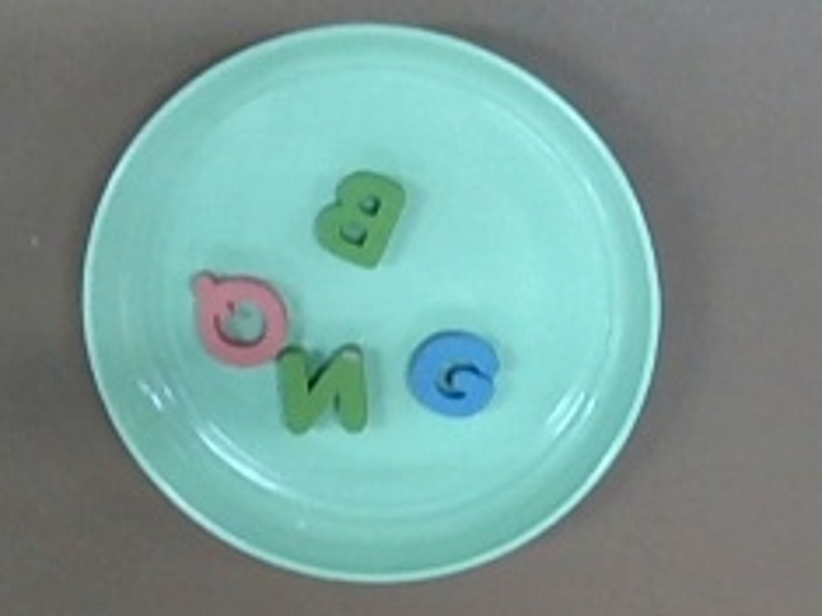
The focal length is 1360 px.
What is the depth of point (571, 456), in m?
0.49
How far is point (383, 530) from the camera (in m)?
0.51
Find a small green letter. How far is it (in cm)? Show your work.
Position in the image: (358, 222)
Edges: (341, 258), (376, 174)
Size in pixels = √((376 − 341)² + (258 − 174)²) = 91 px
Physical size ≈ 3.2 cm
Depth = focal length × physical size / size in pixels = 1360 × 3.2 / 91 = 47.8 cm
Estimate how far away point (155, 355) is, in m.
0.48
